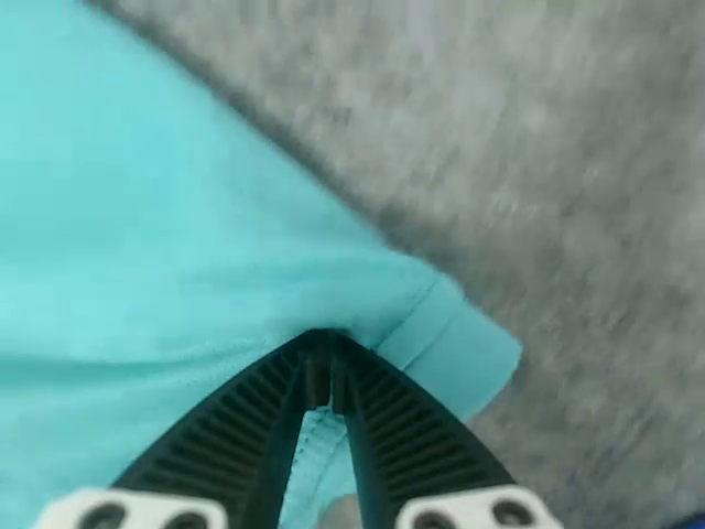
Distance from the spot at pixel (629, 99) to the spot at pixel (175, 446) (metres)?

0.138 meters

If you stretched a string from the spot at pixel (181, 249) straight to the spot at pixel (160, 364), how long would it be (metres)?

0.032 meters

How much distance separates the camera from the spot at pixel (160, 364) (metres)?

0.135 meters

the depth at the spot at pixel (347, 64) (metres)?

0.127 meters

